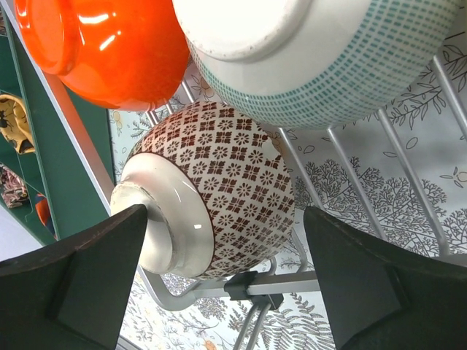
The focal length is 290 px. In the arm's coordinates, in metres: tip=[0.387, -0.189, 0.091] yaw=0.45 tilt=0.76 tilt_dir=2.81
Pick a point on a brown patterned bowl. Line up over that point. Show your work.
Brown patterned bowl: pixel (208, 173)
Spot straight below the gripper: (225, 212)
Error right in the picture: about -0.001 m
Error up in the picture: about 0.025 m
Picture right, in the arm's axes = (cos(yaw), sin(yaw)) = (cos(0.45), sin(0.45)) = (0.900, 0.435)
Picture up, in the arm's axes = (-sin(yaw), cos(yaw)) = (-0.435, 0.900)
Move = error right * picture right + error up * picture up = -0.001 * (0.900, 0.435) + 0.025 * (-0.435, 0.900) = (-0.012, 0.022) m
Target = tip + move = (0.387, -0.189) + (-0.012, 0.022) = (0.375, -0.167) m
Distance to move = sqrt((-0.012)^2 + 0.022^2) = 0.025 m
Already lined up (within 0.02 m)? 0.025 >= 0.02, so no
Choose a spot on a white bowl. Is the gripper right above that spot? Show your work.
White bowl: pixel (295, 63)
Spot straight below the gripper: (225, 212)
Error right in the picture: about 0.038 m
Error up in the picture: about 0.072 m
Picture right, in the arm's axes = (cos(yaw), sin(yaw)) = (cos(0.45), sin(0.45)) = (0.900, 0.435)
Picture up, in the arm's axes = (-sin(yaw), cos(yaw)) = (-0.435, 0.900)
Move = error right * picture right + error up * picture up = 0.038 * (0.900, 0.435) + 0.072 * (-0.435, 0.900) = (0.003, 0.081) m
Target = tip + move = (0.387, -0.189) + (0.003, 0.081) = (0.390, -0.108) m
Distance to move = sqrt(0.003^2 + 0.081^2) = 0.081 m
Lined up (within 0.02 m)? 0.081 >= 0.02, so no
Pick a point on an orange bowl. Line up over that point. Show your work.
Orange bowl: pixel (119, 52)
Spot straight below the gripper: (225, 212)
Error right in the picture: about -0.062 m
Error up in the picture: about 0.078 m
Picture right, in the arm's axes = (cos(yaw), sin(yaw)) = (cos(0.45), sin(0.45)) = (0.900, 0.435)
Picture up, in the arm's axes = (-sin(yaw), cos(yaw)) = (-0.435, 0.900)
Move = error right * picture right + error up * picture up = -0.062 * (0.900, 0.435) + 0.078 * (-0.435, 0.900) = (-0.090, 0.043) m
Target = tip + move = (0.387, -0.189) + (-0.090, 0.043) = (0.297, -0.146) m
Distance to move = sqrt((-0.090)^2 + 0.043^2) = 0.100 m
Already lined up (within 0.02 m)? 0.100 >= 0.02, so no
